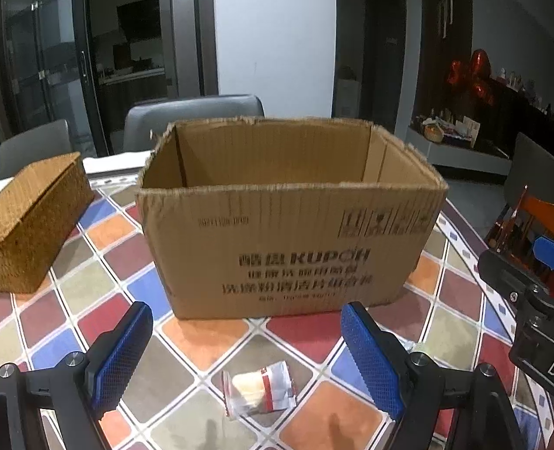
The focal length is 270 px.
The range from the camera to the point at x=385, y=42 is 234.2 cm.
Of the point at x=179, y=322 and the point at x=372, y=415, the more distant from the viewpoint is the point at x=179, y=322.
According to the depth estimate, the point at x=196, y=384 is 19.3 cm from the camera.
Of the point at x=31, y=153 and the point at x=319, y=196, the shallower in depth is the point at x=319, y=196.
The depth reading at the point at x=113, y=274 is 28.0 cm.
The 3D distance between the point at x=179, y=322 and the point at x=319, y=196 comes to 18.5 cm.
